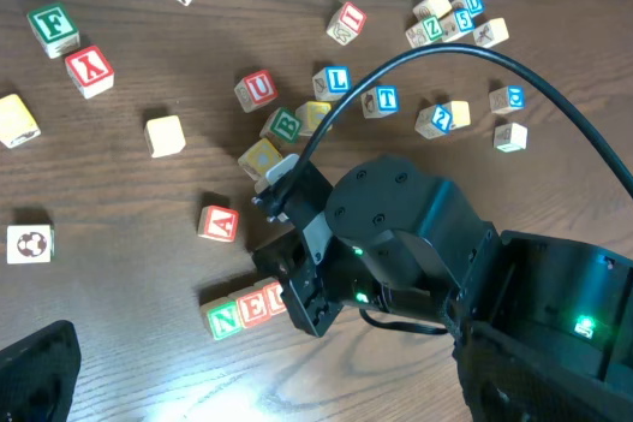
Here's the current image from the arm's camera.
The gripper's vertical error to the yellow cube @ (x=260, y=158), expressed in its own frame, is 59 millimeters down.
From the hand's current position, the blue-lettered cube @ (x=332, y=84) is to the right.
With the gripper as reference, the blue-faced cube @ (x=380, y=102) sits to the right.
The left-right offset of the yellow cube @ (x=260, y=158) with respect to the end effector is 5 millimeters left.
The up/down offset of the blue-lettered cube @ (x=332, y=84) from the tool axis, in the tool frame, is 2 millimeters up.
